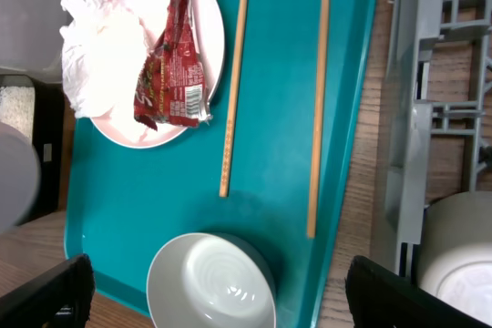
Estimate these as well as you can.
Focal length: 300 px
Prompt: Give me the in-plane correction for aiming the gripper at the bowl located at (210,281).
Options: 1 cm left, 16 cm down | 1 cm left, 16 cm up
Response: 1 cm left, 16 cm down

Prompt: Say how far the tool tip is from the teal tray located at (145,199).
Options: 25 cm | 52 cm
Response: 25 cm

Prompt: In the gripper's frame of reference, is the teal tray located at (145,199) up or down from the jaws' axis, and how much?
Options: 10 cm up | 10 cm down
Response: 10 cm down

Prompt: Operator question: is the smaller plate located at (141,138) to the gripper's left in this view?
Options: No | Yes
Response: Yes

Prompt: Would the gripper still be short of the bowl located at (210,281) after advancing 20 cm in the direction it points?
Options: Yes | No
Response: No

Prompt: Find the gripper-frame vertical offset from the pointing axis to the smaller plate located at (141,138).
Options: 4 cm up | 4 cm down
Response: 4 cm down

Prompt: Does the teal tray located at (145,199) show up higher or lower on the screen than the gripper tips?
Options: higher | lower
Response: higher

